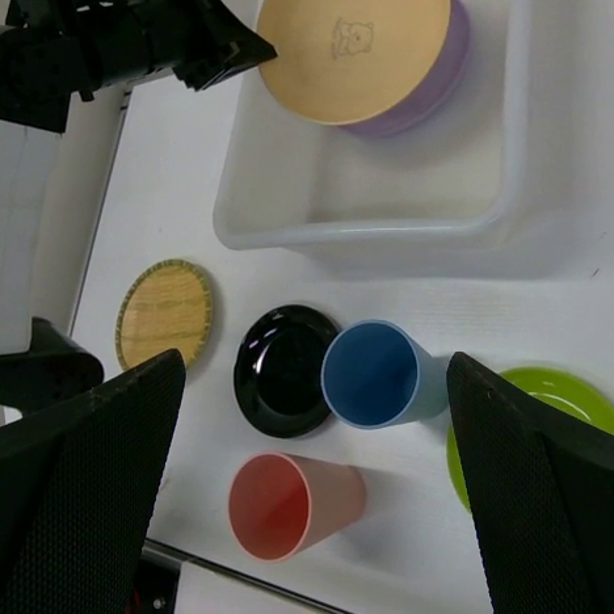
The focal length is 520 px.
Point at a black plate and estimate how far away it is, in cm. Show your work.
Position in the image: (284, 350)
Edges: (277, 437), (290, 305)
Size in the image = √((290 - 277)² + (437 - 305)²) = 133 px
True size ≈ 14.9 cm
Distance from the camera = focal length × true size / size in the image = 520 × 14.9 / 133 = 58.3 cm
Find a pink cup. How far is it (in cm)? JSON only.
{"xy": [291, 501], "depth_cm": 49.1}
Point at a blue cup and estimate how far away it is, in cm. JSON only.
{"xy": [382, 381], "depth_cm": 49.2}
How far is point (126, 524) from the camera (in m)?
0.110
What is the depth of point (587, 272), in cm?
46.8
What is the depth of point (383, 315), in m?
0.558
